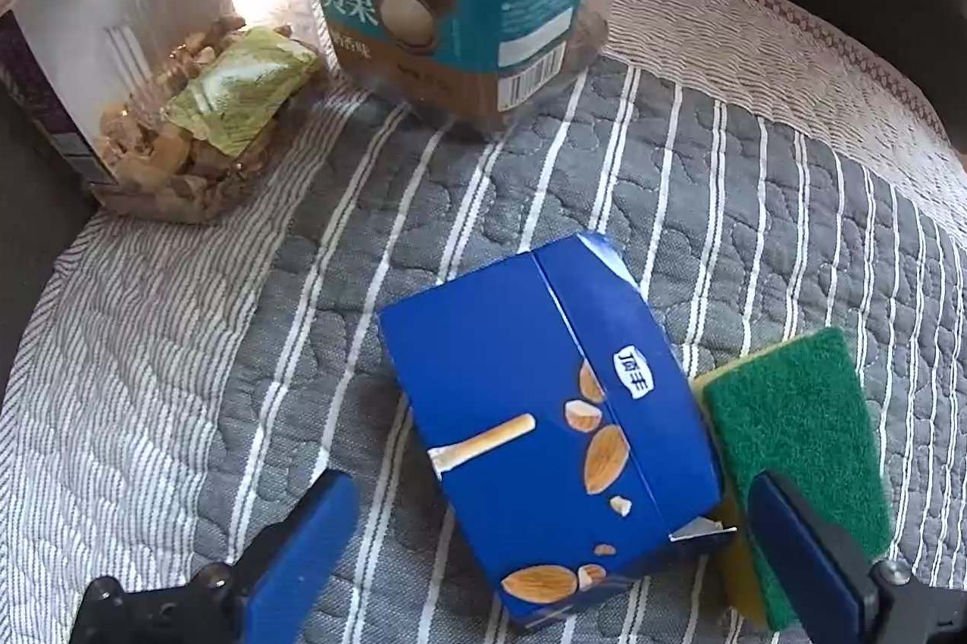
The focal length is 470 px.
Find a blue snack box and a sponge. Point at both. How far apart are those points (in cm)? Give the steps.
Blue snack box: at (561, 426), depth ~ 11.1 cm
Sponge: at (788, 409), depth ~ 12.4 cm
Difference across the image ~ 6.7 cm
Depth difference = 12.4 - 11.1 = 1.3 cm
Total distance = sqrt(difference across the image**2 + depth difference**2) = sqrt(6.7**2 + 1.3**2) = 6.8 cm
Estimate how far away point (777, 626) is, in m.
0.11
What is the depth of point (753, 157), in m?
0.18
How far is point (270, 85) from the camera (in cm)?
13.0
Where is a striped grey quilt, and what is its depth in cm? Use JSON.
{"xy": [190, 375], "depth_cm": 12.0}
